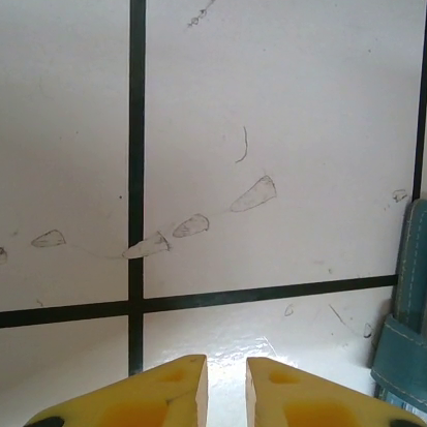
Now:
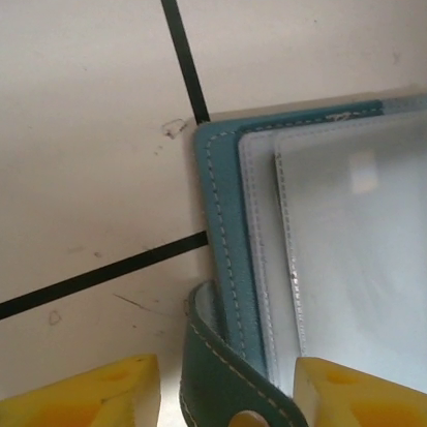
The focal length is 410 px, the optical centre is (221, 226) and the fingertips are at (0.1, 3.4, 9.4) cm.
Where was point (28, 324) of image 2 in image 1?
[273, 310]
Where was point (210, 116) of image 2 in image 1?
[420, 194]
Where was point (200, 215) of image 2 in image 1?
[396, 262]
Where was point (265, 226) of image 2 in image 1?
out of view
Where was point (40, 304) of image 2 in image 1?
[285, 297]
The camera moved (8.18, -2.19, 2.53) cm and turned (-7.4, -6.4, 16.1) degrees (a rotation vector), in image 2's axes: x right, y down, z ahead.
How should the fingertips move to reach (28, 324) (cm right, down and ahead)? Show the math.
In image 1: (273, 310)
Lens distortion: small
Corrected for the turn = (273, 310) rotated by (7.4, 6.4, -16.1) degrees = (333, 234)
Disparity in x = 333 - 28 = 305 px
Pixels from centre = 333 - 221 = 112 px
Depth = (focal length · move right - pixels from centre · move ahead) / disparity = (410 · 8.18 - 112 · 2.53) / 305 = (3353.8 - 283.36) / 305 = 3070.44 / 305 = 10.1 cm
Right of the camera = (x - centre x) · depth / focal length = (28 - 221) · 10.1 / 410 = -4.8 cm
Down from the camera = (y - centre y) · depth / focal length = (324 - 226) · 10.1 / 410 = 2.4 cm
From the fingertips = (right, down, depth) - fingertips = (-4.8, 2.4, 10.1) - (0.1, 3.4, 9.4) = (-4.9, -1.0, 0.7) cm
Between the fingers? maybe
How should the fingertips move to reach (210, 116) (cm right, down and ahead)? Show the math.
In image 1: (420, 194)
Lens distortion: small
Corrected for the turn = (420, 194) rotated by (7.4, 6.4, -16.1) degrees = (460, 70)
Disparity in x = 460 - 210 = 250 px
Pixels from centre = 460 - 221 = 239 px
Depth = (focal length · move right - pixels from centre · move ahead) / disparity = (410 · 8.18 - 239 · 2.53) / 250 = (3353.8 - 604.67) / 250 = 2749.13 / 250 = 11.0 cm
Right of the camera = (x - centre x) · depth / focal length = (210 - 221) · 11.0 / 410 = -0.3 cm
Down from the camera = (y - centre y) · depth / focal length = (116 - 226) · 11.0 / 410 = -3.0 cm
From the fingertips = (right, down, depth) - fingertips = (-0.3, -3.0, 11.0) - (0.1, 3.4, 9.4) = (-0.4, -6.4, 1.6) cm
Between the fingers? no
